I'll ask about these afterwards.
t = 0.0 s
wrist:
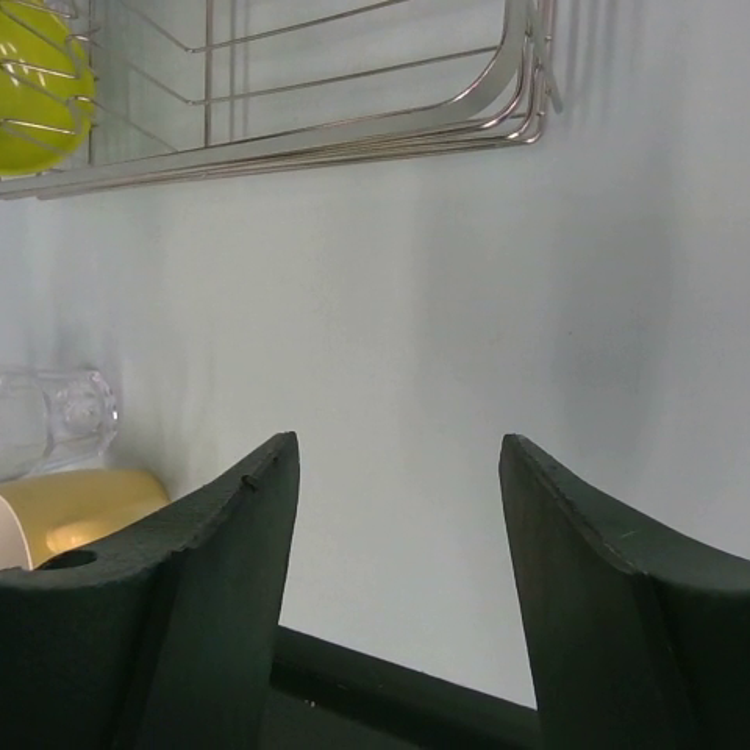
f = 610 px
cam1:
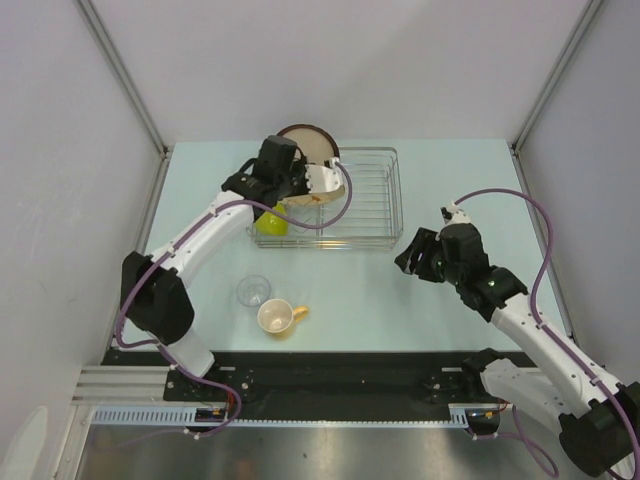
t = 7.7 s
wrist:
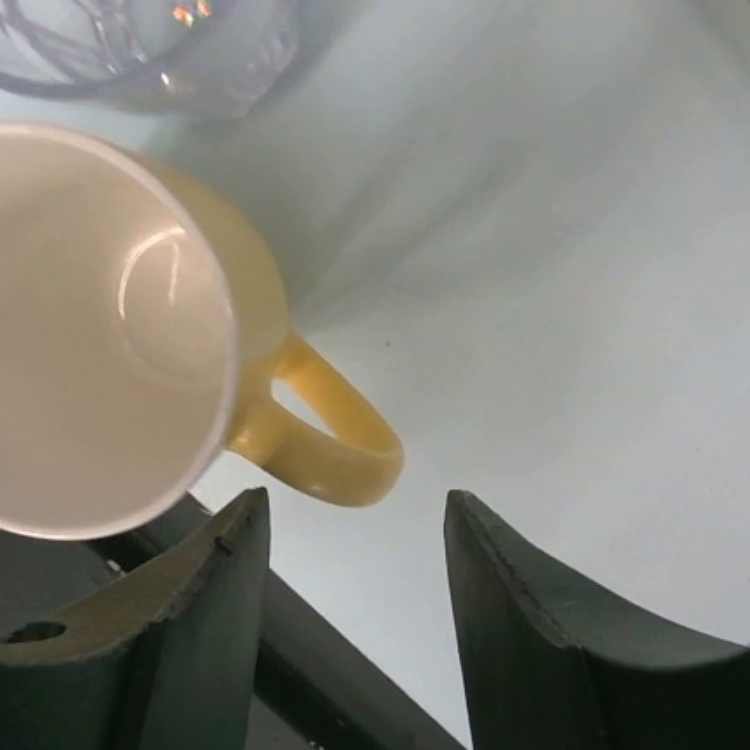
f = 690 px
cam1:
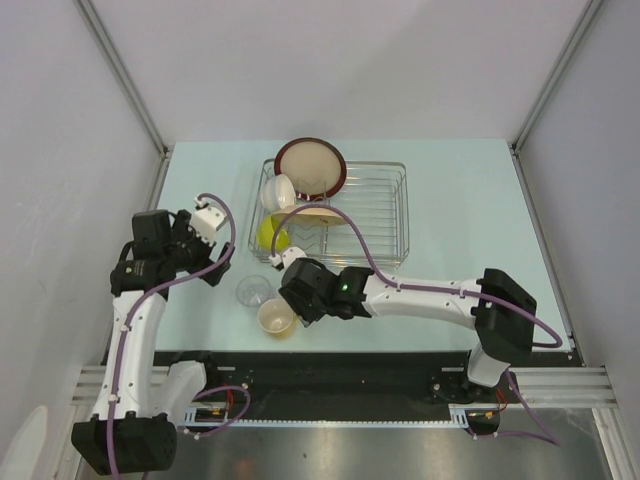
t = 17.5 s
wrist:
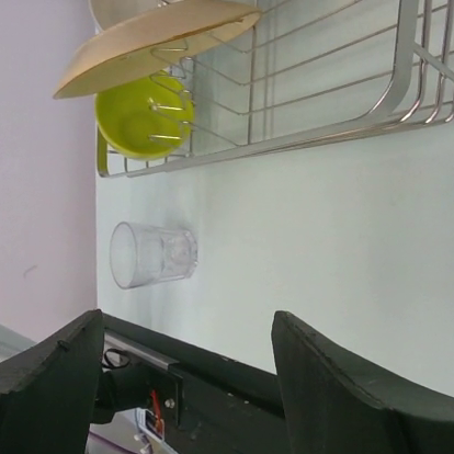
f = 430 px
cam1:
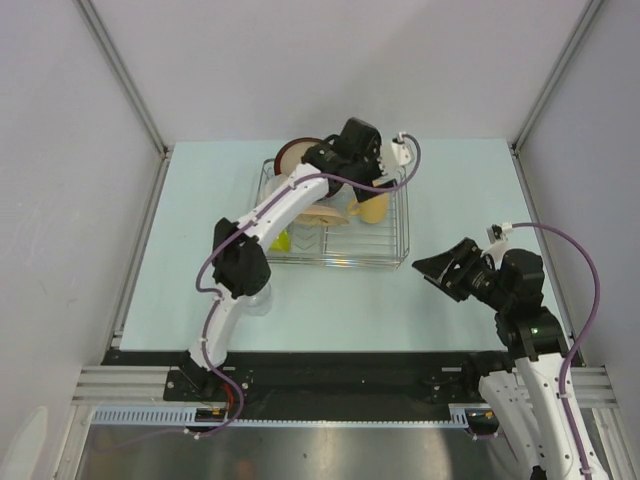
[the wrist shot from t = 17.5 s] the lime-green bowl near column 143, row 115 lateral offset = 2.2 inches to the left
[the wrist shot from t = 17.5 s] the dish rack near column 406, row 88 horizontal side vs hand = Right
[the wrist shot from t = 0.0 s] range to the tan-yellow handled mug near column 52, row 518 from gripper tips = 11.1 inches
